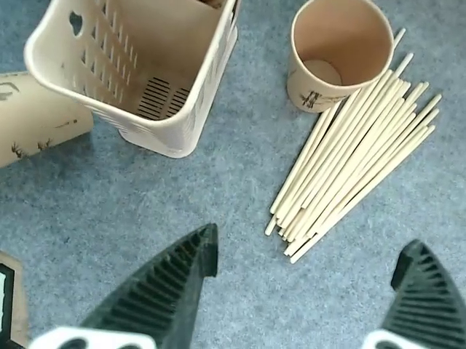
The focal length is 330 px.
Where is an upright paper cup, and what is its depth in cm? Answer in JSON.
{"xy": [342, 37], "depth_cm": 27.7}
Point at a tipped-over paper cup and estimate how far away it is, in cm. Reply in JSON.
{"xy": [36, 123], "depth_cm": 23.6}
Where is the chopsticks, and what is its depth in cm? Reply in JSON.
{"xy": [349, 153], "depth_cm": 30.8}
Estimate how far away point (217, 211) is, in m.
0.302
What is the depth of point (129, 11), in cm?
22.0
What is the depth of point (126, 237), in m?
0.291
